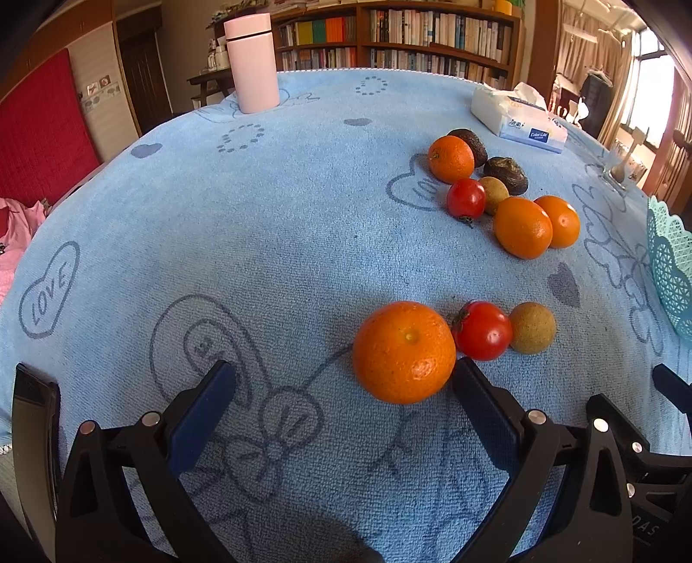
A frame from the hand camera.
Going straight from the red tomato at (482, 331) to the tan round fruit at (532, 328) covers 0.03 meters.
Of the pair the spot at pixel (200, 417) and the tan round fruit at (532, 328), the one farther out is the tan round fruit at (532, 328).
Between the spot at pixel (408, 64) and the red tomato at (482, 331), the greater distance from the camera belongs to the spot at pixel (408, 64).
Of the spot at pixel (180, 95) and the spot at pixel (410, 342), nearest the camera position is the spot at pixel (410, 342).
